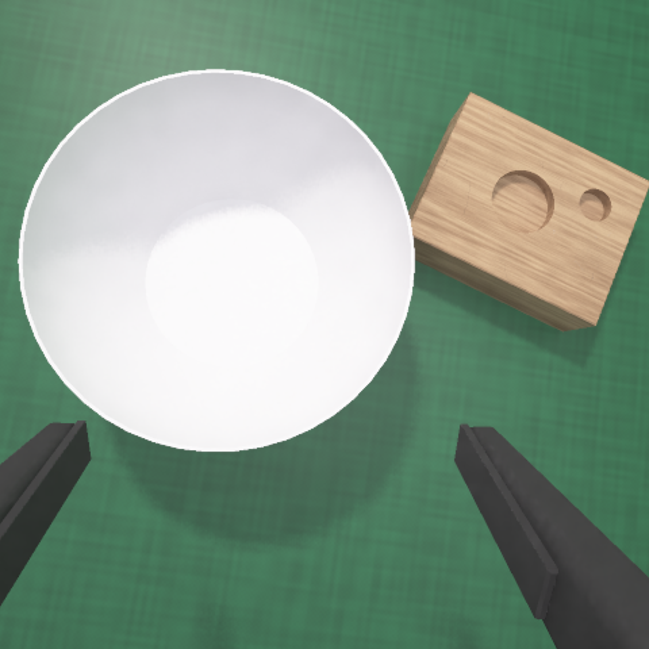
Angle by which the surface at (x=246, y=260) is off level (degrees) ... 0°
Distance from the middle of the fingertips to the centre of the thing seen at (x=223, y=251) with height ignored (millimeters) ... 54 millimetres
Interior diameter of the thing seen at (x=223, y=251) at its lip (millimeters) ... 117 millimetres
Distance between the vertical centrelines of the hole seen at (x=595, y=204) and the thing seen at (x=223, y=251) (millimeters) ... 146 millimetres
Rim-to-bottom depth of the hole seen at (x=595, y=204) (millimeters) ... 5 millimetres
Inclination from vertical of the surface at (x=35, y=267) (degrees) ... 13°
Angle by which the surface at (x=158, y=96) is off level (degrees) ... 77°
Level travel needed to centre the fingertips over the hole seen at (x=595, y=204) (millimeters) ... 151 millimetres
